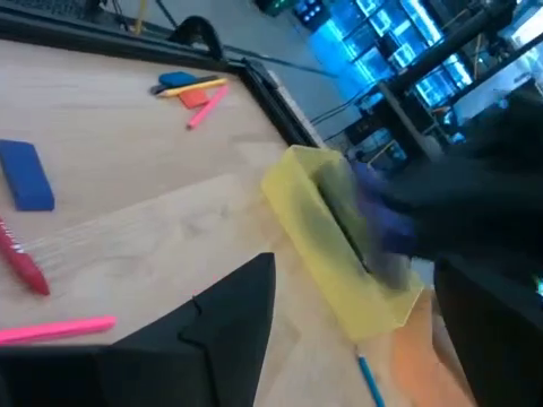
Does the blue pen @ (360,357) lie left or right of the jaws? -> Confirmed: right.
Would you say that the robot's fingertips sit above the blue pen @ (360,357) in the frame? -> Yes.
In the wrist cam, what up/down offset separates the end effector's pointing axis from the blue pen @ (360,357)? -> Just 26.0 centimeters down.
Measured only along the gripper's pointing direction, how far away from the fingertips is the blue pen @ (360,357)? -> Roughly 25.1 centimeters.
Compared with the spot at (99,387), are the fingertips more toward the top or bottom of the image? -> The fingertips are closer to the top edge than the spot at (99,387).
